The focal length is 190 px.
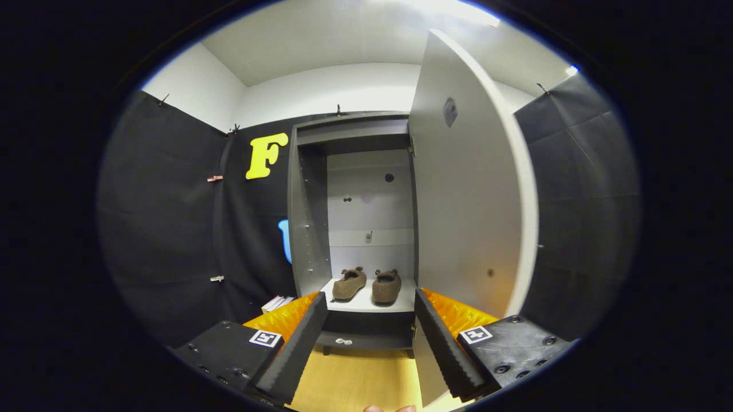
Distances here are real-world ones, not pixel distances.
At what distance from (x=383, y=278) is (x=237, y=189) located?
34.63 inches

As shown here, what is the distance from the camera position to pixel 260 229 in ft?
2.640

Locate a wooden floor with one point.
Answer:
(355,377)

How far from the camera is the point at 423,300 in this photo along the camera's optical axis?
0.120m

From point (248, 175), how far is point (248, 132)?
334 millimetres

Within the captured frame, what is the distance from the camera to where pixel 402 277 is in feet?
2.340

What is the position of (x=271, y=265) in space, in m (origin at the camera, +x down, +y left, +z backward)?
(0.288, 0.483, -0.790)

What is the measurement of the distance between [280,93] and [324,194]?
99.9cm

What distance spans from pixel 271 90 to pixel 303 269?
1.404 m

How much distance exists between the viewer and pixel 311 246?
1.858 ft

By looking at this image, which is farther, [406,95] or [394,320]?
[406,95]

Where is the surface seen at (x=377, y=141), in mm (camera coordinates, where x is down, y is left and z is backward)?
(-267, -20, -563)

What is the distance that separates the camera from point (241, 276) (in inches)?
30.06

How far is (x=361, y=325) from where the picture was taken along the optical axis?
0.608m

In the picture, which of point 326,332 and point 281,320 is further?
point 326,332

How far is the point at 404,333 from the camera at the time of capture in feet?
1.750

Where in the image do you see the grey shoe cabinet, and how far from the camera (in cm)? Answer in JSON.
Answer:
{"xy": [309, 217], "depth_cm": 57.2}

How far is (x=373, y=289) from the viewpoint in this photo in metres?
0.488

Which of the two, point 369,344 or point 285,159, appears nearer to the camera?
point 369,344
